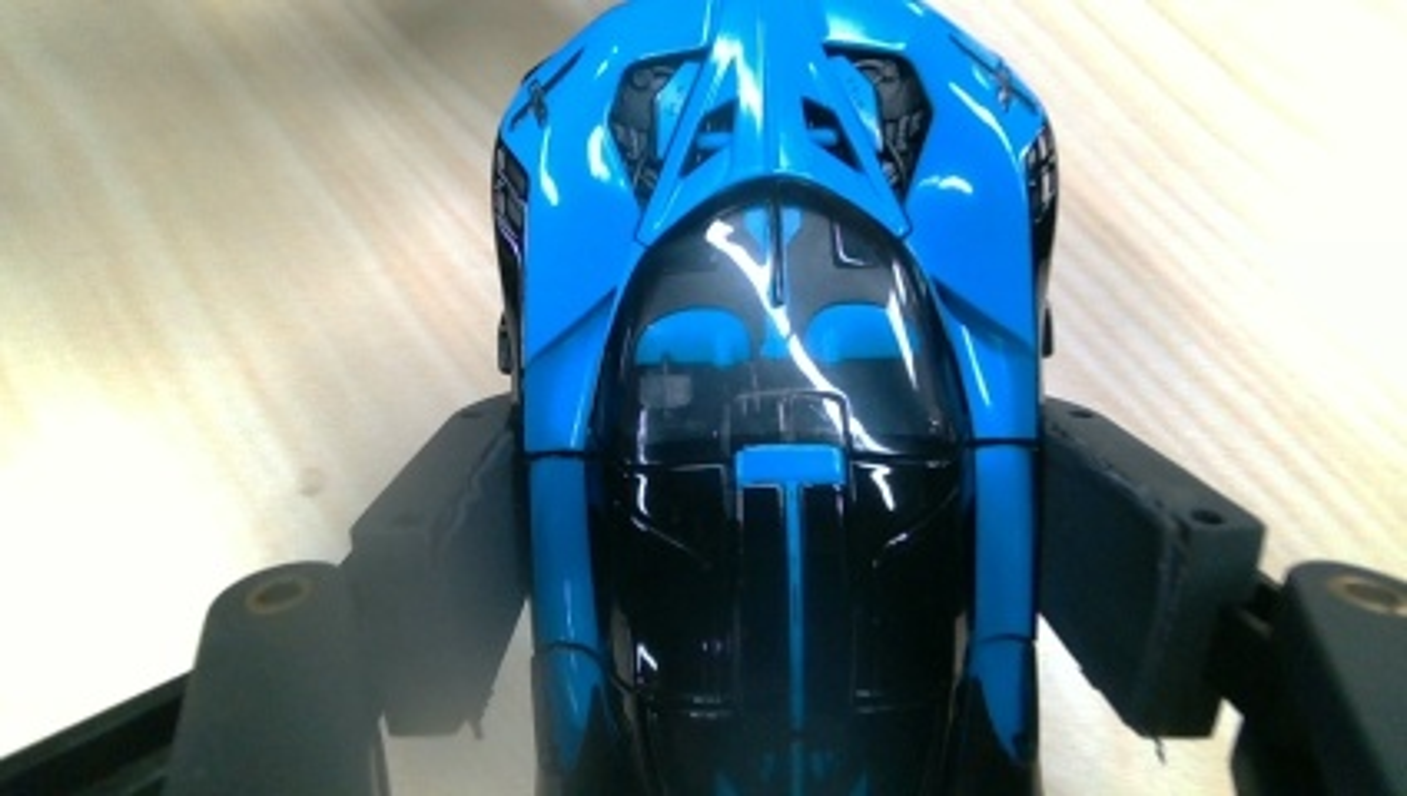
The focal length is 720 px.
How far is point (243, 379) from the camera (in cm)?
15.9
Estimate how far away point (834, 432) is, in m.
0.068
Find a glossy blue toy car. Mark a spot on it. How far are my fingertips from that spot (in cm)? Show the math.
Where the fingertips would meet: pixel (759, 439), depth ~ 11.2 cm
Glossy blue toy car: pixel (774, 157), depth ~ 7.6 cm
Ahead = object depth - fingertip depth = 7.6 - 11.2 = -3.6 cm
Right of the fingertips ~ -0.1 cm
Down from the fingertips ~ -3.2 cm
Total distance = sqrt(ahead**2 + right**2 + down**2) = sqrt((-3.6)**2 + (-0.1)**2 + (-3.2)**2) = 4.8 cm
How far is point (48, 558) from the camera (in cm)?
15.1
